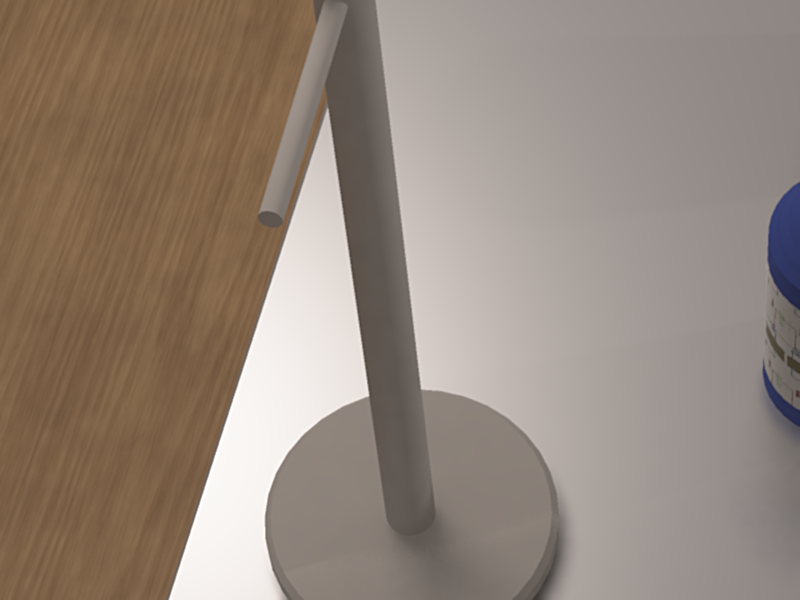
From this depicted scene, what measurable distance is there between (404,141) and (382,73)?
40.6cm

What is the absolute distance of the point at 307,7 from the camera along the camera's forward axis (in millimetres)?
2613

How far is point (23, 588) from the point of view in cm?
237.7

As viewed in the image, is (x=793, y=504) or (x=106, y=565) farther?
(x=106, y=565)

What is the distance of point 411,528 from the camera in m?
1.56

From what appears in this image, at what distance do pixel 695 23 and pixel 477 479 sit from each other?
27.4cm

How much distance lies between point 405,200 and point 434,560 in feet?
0.65

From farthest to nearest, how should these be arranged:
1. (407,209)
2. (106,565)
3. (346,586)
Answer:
(106,565) → (407,209) → (346,586)

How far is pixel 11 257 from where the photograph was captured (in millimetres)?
2515

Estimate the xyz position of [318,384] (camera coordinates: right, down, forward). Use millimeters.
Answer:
(-37, 38, 1625)

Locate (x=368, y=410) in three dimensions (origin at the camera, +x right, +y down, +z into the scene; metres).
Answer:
(-0.014, 0.049, 1.600)

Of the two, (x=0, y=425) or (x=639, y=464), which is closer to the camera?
(x=639, y=464)

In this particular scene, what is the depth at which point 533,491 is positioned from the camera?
1.57 metres

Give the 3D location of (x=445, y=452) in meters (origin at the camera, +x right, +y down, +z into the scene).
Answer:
(0.020, 0.067, 1.586)

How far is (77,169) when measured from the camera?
2551mm

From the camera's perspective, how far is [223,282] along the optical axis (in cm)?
249.3

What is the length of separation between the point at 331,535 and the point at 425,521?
4.2cm

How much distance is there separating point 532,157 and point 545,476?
0.585 ft

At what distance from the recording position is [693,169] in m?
1.67

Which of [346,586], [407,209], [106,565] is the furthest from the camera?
[106,565]

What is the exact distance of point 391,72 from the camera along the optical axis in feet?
5.62

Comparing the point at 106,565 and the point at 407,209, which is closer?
the point at 407,209
